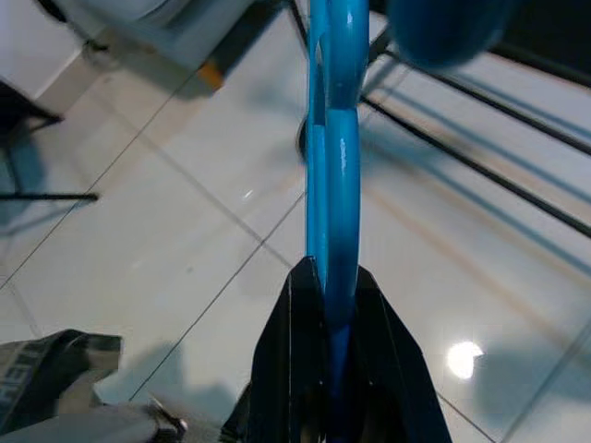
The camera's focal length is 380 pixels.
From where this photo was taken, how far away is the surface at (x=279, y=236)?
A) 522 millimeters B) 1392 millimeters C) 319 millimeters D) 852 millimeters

D

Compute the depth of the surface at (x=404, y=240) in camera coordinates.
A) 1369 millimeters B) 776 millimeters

B

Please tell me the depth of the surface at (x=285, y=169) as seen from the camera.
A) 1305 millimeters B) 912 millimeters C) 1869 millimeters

B

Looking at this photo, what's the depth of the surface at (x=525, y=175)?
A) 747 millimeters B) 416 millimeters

A

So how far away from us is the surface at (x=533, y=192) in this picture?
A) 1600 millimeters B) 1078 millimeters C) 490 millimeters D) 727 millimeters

D

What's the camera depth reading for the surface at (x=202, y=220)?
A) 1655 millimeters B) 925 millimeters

B

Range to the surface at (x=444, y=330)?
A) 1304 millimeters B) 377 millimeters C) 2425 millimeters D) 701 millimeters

D

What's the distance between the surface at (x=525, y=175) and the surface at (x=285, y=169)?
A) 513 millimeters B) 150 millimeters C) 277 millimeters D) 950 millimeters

A

